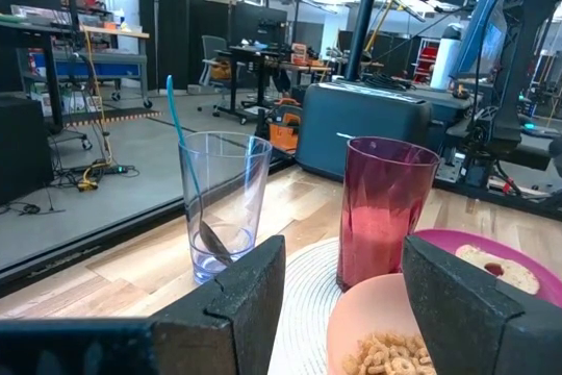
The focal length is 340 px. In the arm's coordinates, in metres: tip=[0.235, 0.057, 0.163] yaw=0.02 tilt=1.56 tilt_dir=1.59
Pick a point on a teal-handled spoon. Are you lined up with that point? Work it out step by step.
Teal-handled spoon: pixel (174, 113)
Going straight down, the gripper lands: below the image
Error right in the image ≈ -0.136 m
Error up in the image ≈ 0.205 m
Image right, in the arm's axes = (cos(yaw), sin(yaw)) = (cos(0.02), sin(0.02)) = (1.000, 0.020)
Image up, in the arm's axes = (-sin(yaw), cos(yaw)) = (-0.020, 1.000)
Move = error right · image right + error up · image up = -0.136 · (1.000, 0.020) + 0.205 · (-0.020, 1.000) = (-0.140, 0.202) m
New position = tip + move = (0.235, 0.057) + (-0.140, 0.202) = (0.095, 0.259) m
Distance to move = √((-0.140)² + 0.202²) = 0.246 m
Lined up (within 0.02 m)? 0.246 ≥ 0.02, so no
